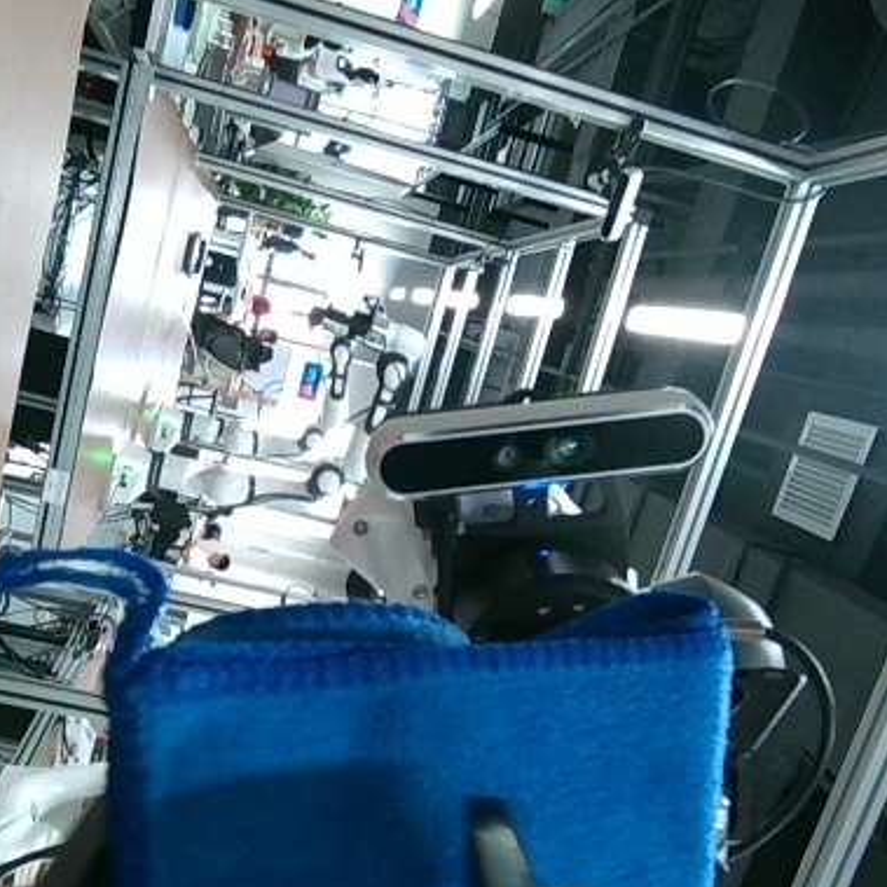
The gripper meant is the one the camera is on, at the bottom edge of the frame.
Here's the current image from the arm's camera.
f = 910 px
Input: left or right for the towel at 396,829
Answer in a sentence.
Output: In this image, the towel at 396,829 sits on the gripper's right.
